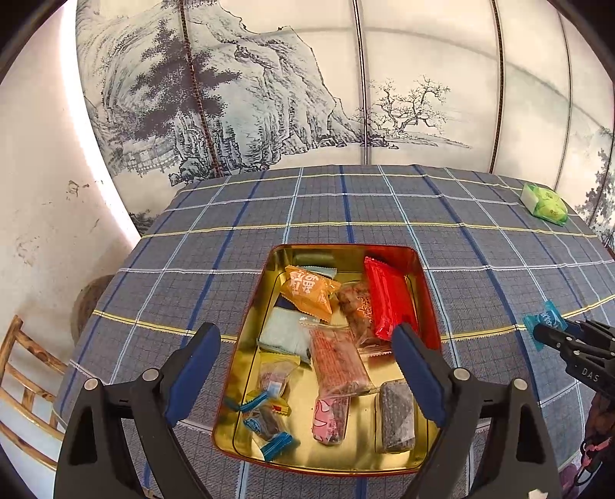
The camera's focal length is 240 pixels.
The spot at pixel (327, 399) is 33 mm above the work surface.
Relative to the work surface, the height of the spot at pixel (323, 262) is 23 mm.
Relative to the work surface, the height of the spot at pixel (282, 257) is 35 mm.
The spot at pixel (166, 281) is 0 mm above the work surface.
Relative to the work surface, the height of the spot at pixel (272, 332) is 18 mm.
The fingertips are 115 mm off the work surface.
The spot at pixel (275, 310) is 18 mm above the work surface.
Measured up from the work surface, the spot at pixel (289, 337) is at 18 mm.
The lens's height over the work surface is 229 mm.
